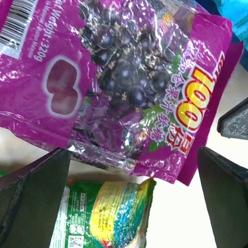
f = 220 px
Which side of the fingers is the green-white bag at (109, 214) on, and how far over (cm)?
left 1.9 cm

